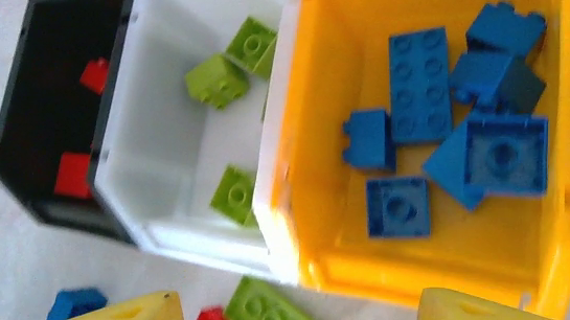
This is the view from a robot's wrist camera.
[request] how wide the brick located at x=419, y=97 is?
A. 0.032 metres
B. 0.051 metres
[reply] A
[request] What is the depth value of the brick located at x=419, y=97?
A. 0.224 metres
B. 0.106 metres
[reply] A
